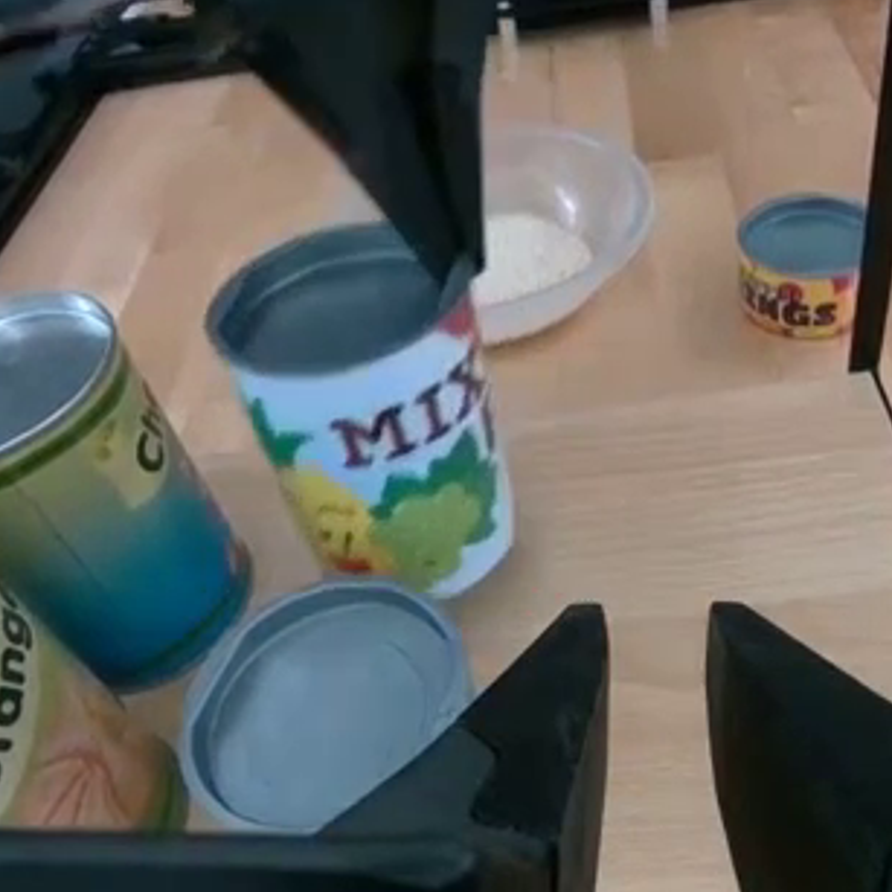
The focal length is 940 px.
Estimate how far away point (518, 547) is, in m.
0.300
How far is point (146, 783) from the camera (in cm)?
23.8
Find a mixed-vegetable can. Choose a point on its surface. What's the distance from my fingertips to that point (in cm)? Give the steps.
Where the fingertips would meet: pixel (650, 638), depth ≈ 11.0 cm
Mixed-vegetable can: pixel (376, 440), depth ≈ 22.4 cm
Ahead = object depth - fingertip depth = 22.4 - 11.0 = 11.4 cm
Right of the fingertips ≈ -5.4 cm
Down from the fingertips ≈ -2.7 cm
Distance = sqrt(ahead^2 + right^2 + down^2) = sqrt(11.4^2 + (-5.4)^2 + (-2.7)^2) = 12.9 cm
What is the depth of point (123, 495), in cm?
24.4
